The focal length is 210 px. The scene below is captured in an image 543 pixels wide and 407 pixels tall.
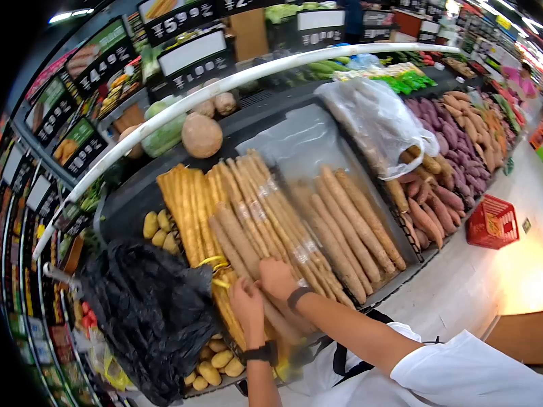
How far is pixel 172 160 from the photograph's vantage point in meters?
0.814

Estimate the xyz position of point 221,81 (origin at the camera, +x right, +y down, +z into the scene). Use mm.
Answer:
(-184, -411, 615)

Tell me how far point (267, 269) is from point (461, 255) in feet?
7.309

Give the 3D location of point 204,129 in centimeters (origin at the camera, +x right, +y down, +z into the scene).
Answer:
(-23.9, -25.3, 66.8)

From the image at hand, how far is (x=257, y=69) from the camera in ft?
2.005

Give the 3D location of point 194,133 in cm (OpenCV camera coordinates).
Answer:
(-27.7, -24.4, 67.6)

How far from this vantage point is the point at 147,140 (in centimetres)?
83.4

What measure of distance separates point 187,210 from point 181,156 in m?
0.313

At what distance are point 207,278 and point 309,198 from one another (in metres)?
0.435

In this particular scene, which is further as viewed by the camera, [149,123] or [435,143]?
[149,123]

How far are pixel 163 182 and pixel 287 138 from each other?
0.496 m

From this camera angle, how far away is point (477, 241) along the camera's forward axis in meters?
1.439

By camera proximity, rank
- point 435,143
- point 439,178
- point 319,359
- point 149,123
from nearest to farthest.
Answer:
point 319,359, point 435,143, point 149,123, point 439,178

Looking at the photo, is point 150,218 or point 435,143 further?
point 150,218

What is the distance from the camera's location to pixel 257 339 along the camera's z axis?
38.1 centimetres

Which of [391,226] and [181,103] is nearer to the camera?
[181,103]

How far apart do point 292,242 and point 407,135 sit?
0.490 metres

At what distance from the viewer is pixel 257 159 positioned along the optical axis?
719mm

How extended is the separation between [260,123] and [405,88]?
0.832m

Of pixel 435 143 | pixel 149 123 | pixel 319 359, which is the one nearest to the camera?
pixel 319 359

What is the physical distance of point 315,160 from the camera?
768 millimetres

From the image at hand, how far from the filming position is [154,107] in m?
1.001

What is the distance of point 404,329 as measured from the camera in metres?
0.422
